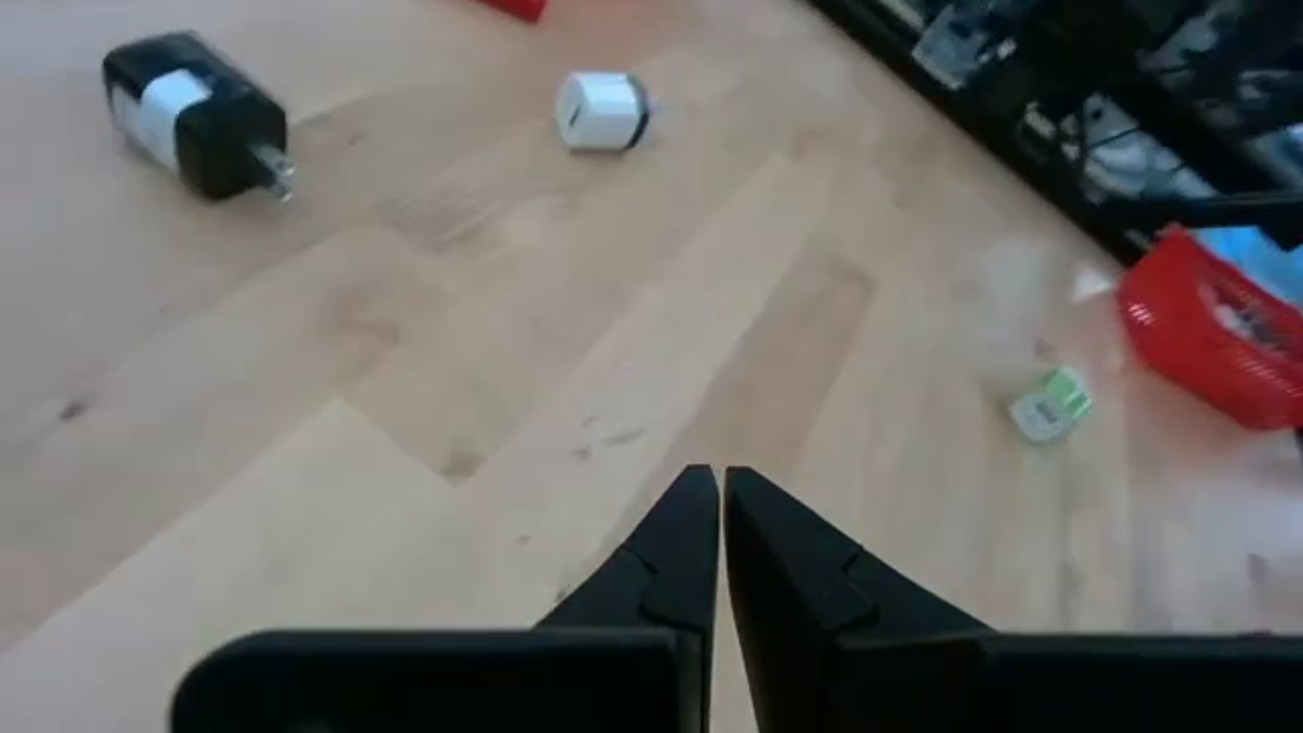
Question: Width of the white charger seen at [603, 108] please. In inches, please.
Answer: 1.7

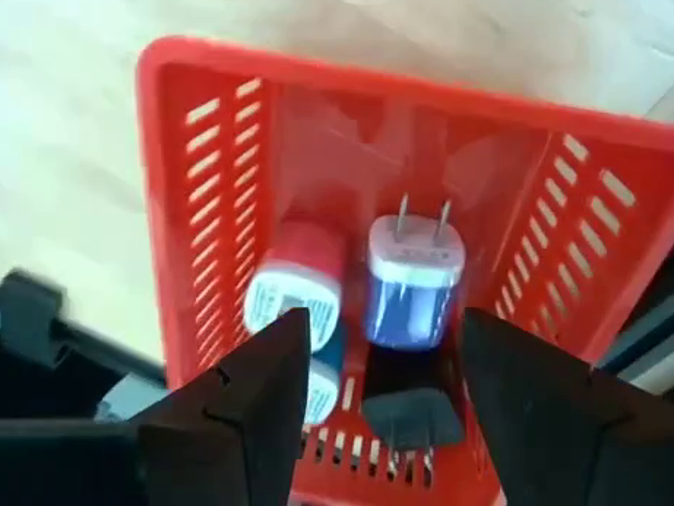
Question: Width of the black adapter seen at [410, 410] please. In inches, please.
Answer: 1.2

